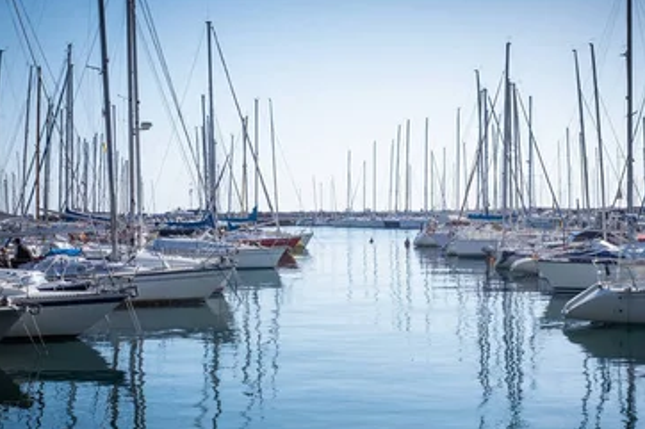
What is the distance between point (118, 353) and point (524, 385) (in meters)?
11.9

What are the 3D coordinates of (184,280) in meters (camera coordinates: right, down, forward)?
(-5.79, 2.78, 34.40)

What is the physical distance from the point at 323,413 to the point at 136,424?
3668 millimetres

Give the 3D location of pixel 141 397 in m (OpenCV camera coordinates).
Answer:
(-4.01, 4.09, 18.29)

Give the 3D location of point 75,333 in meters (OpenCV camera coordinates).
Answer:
(-7.57, 3.68, 25.39)

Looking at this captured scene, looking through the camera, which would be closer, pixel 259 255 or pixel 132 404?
pixel 132 404

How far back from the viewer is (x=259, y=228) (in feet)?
236

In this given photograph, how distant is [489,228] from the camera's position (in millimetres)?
70270

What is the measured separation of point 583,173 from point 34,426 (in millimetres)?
49263

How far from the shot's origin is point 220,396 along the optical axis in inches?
719

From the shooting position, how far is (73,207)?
6537cm

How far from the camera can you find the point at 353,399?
58.1 feet

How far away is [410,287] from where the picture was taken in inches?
1716

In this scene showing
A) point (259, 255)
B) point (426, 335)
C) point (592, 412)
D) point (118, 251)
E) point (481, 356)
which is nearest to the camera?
point (592, 412)

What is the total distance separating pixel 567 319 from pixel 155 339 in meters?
15.2

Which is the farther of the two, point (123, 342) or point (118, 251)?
point (118, 251)

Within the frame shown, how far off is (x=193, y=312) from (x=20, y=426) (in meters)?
17.4

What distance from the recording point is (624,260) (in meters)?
34.1

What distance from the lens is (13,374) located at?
20894mm

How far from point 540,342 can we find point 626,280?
6.22 m

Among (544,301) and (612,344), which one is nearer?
(612,344)

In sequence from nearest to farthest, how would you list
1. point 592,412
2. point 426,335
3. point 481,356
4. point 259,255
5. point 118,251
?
point 592,412 → point 481,356 → point 426,335 → point 118,251 → point 259,255

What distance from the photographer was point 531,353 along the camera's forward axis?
23.6 metres
